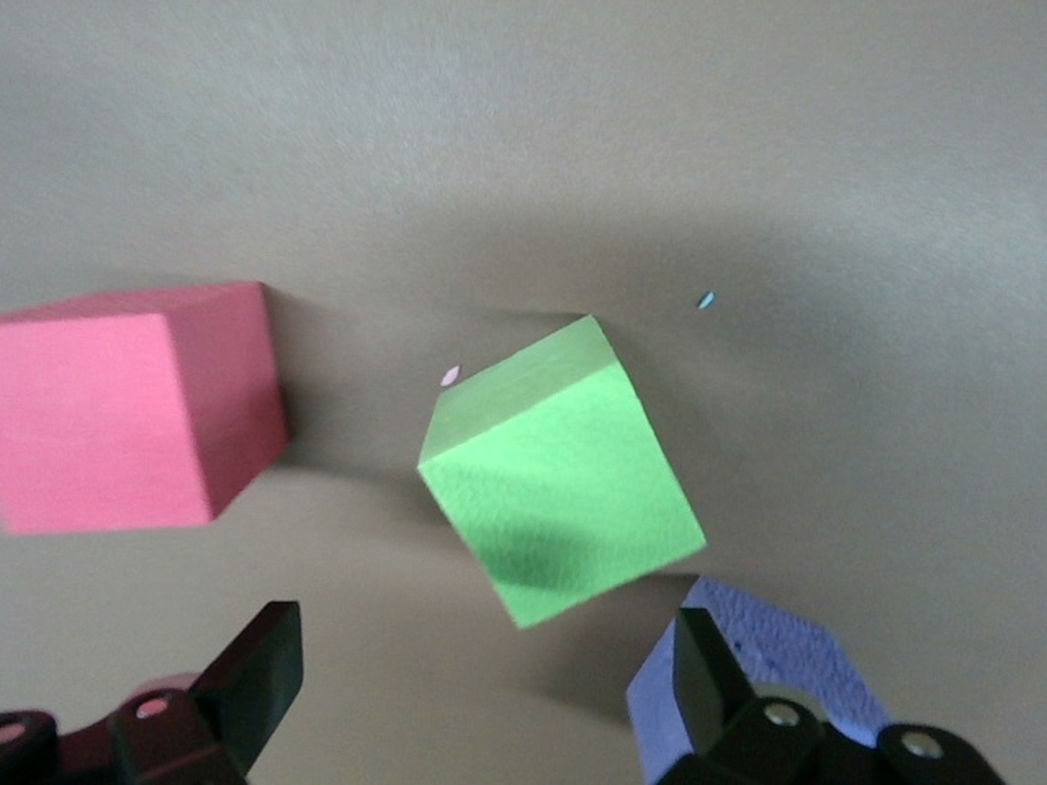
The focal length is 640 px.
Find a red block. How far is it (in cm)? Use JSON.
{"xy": [139, 408], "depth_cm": 16.0}
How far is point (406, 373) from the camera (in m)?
0.220
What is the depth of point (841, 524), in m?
0.237
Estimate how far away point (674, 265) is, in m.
0.210
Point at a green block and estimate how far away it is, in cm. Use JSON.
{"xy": [565, 475], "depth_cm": 16.9}
